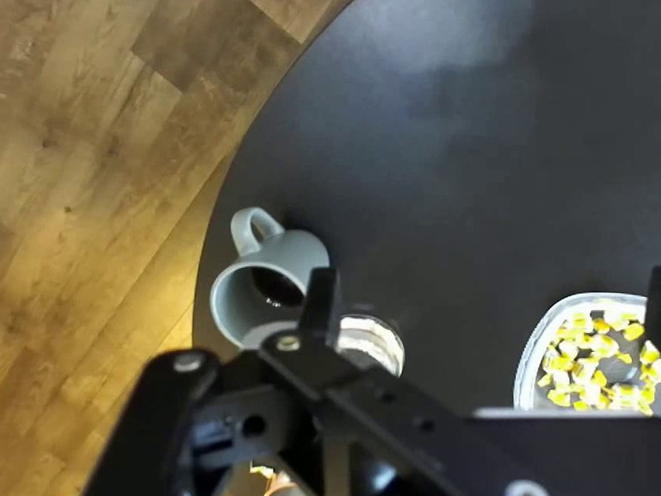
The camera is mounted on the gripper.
Question: What's the depth of the candy near (583, 359) in this frame?
[A] 25.5 cm [B] 53.0 cm
Answer: [B] 53.0 cm

Question: How far does the camera sit from the surface at (525, 325)?
[A] 20.4 cm [B] 54.4 cm [C] 33.4 cm
Answer: [B] 54.4 cm

Question: Quick one: depth of the surface at (132, 304)?
[A] 158.9 cm [B] 287.7 cm [C] 87.8 cm [D] 520.9 cm
Answer: [A] 158.9 cm

Question: Depth estimate for the surface at (75, 122), please.
[A] 142.8 cm [B] 374.0 cm [C] 88.2 cm [D] 231.1 cm
Answer: [A] 142.8 cm

Question: How far does the surface at (435, 56) lie from the point of view of this shot?
[A] 47.0 cm [B] 103.8 cm [C] 69.9 cm
Answer: [A] 47.0 cm

Question: What depth does the camera see the surface at (12, 405) at?
[A] 284.5 cm [B] 182.4 cm
Answer: [B] 182.4 cm

Question: For this image, determine the depth of the surface at (142, 313).
[A] 295.5 cm [B] 159.2 cm [C] 85.7 cm [D] 548.6 cm
Answer: [B] 159.2 cm

Question: distance from camera to the surface at (363, 314)?
[A] 58.1 cm [B] 113.8 cm
Answer: [A] 58.1 cm

